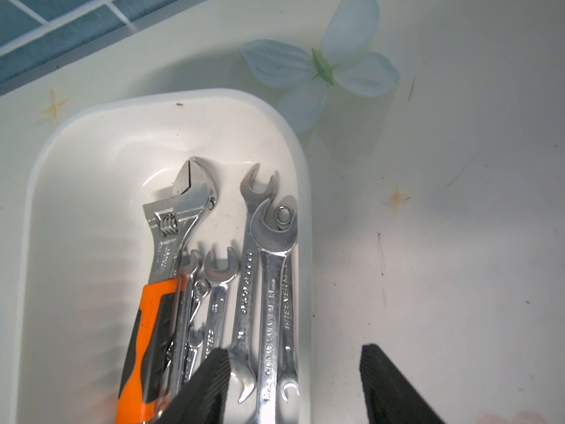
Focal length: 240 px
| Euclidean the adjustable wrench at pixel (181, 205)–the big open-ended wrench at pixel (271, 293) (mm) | 95 |
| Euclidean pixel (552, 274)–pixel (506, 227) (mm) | 34 |
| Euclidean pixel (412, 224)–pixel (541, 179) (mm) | 79 |
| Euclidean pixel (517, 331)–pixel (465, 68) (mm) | 160 |
